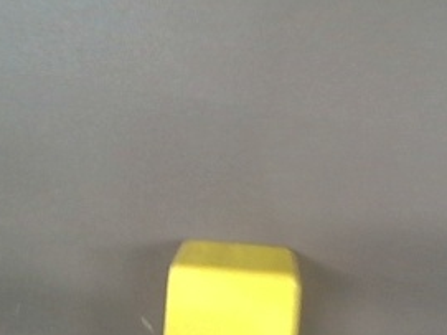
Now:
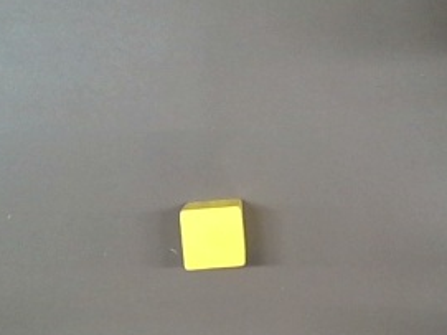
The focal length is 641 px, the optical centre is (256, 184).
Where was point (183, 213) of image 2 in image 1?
[177, 269]
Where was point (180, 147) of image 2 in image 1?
[191, 131]
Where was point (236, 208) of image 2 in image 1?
[284, 278]
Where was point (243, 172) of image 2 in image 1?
[303, 198]
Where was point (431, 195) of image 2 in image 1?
out of view
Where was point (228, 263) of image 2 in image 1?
out of view
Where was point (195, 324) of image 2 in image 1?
out of view
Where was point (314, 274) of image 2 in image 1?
out of view
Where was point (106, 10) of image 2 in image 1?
out of view
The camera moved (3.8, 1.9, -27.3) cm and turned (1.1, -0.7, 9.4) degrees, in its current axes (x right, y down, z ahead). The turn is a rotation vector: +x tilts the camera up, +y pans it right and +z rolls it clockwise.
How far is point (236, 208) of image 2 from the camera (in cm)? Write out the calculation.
In image 1: (284, 278)
Lens distortion: small
Corrected for the turn = (284, 278) rotated by (-1.1, 0.7, -9.4) degrees = (308, 284)
Parallax in y = 284 - 208 = 76 px
Pixels from centre = 284 - 184 = 100 px
Depth = (focal length × move down - pixels from centre × move ahead) / parallax = (641 × 1.9 - 100 × (-27.3)) / 76 = (1217.9 - (-2730)) / 76 = 3947.9 / 76 = 51.9 cm
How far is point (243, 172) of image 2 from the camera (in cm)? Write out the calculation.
In image 1: (303, 198)
Lens distortion: small
Corrected for the turn = (303, 198) rotated by (-1.1, 0.7, -9.4) degrees = (314, 202)
Parallax in x = 314 - 243 = 71 px
Pixels from centre = 314 - 256 = 58 px
Depth = (focal length × move right - pixels from centre × move ahead) / parallax = (641 × 3.8 - 58 × (-27.3)) / 71 = (2435.8 - (-1583.4)) / 71 = 4019.2 / 71 = 56.6 cm
